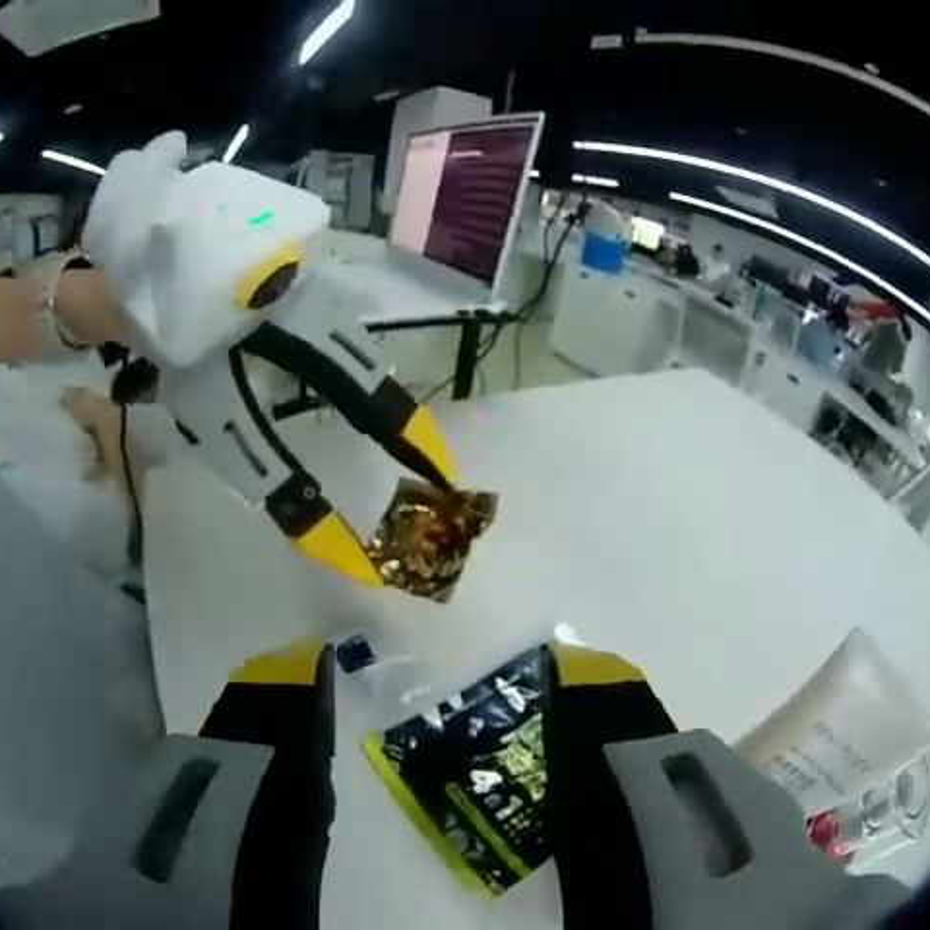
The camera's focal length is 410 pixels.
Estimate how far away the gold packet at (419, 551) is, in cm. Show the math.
Physical size: about 5.3 cm
Edge pixels: (400, 588), (448, 495)
Size in the image = sqrt((448 - 400)^2 + (588 - 495)^2) = 105 px
Distance = focal length * physical size / size in the image = 410 * 5.3 / 105 = 20.7 cm
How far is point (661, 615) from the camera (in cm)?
28.0
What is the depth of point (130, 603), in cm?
22.8
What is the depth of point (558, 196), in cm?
383.6
